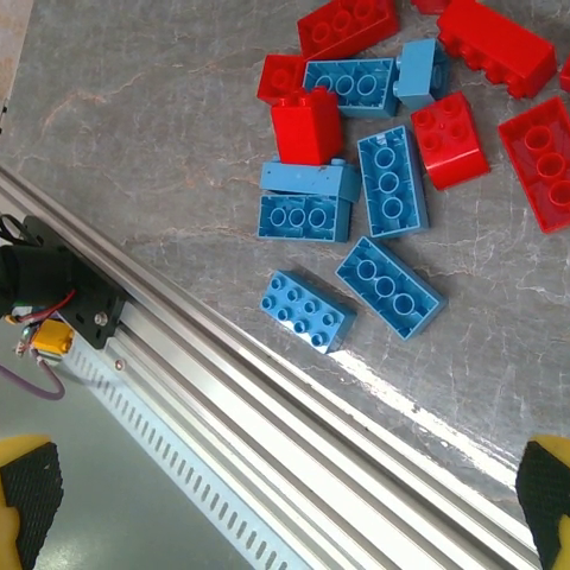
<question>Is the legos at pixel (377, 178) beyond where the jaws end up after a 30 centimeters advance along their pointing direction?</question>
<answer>no</answer>
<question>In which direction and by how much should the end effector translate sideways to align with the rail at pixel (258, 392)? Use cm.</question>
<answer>The off-center distance of the rail at pixel (258, 392) from the gripper centerline is 2.3 centimeters to the left.</answer>
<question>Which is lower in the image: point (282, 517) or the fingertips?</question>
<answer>In the image, point (282, 517) appears lower than the fingertips.</answer>
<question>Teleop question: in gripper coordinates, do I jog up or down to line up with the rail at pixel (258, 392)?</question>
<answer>In the gripper frame, the vertical direction toward the rail at pixel (258, 392) is down.</answer>
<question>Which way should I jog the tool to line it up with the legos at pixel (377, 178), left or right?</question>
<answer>Compared with the jaws, the legos at pixel (377, 178) is off to the right.</answer>
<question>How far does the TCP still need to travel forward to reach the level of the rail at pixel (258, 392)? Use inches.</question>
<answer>Ignoring sideways offset, the rail at pixel (258, 392) is ahead of the fingertips along the approach axis by 8.9 inches.</answer>
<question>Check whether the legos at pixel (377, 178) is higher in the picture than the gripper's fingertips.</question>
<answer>Yes.</answer>
